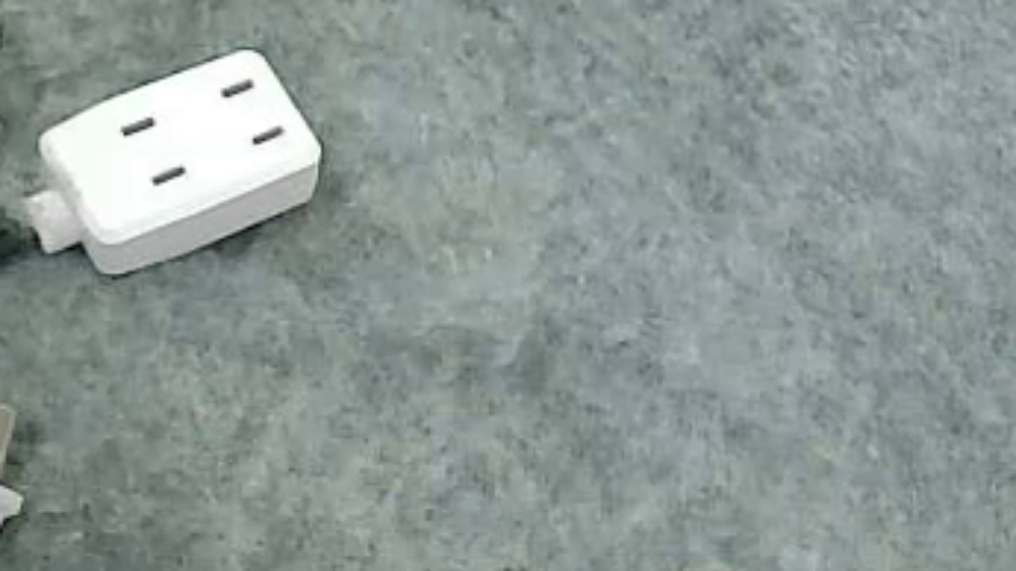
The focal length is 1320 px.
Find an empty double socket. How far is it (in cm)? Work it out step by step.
Location: (181, 160)
Endpoints: (60, 211), (300, 115)
Size in the image = √((300 - 60)² + (211 - 115)²) = 258 px
Real size ≈ 5.0 cm
Distance = focal length × real size / size in the image = 1320 × 5.0 / 258 = 25.6 cm
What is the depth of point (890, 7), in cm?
41.4
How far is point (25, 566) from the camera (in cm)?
24.3
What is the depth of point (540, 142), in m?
0.331
